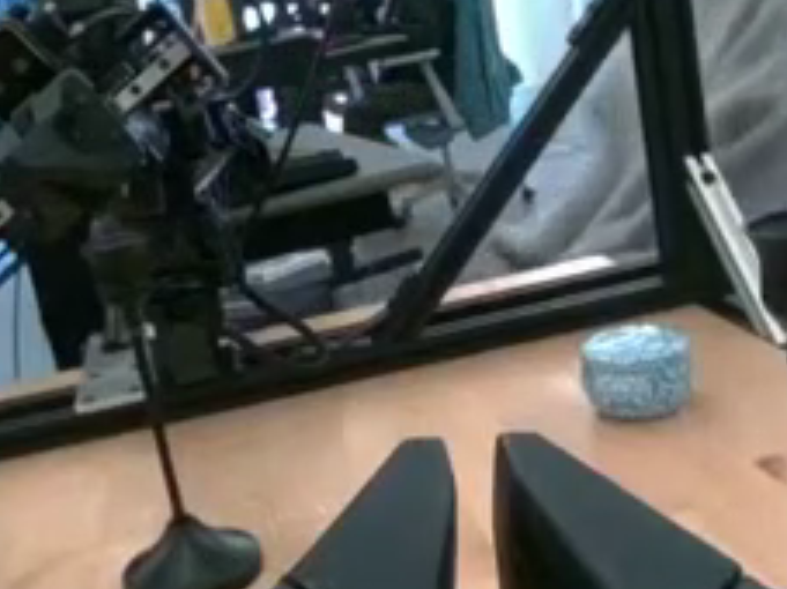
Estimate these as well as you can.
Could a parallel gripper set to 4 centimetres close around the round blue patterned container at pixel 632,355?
nope
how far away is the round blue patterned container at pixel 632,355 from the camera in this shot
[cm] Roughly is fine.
62
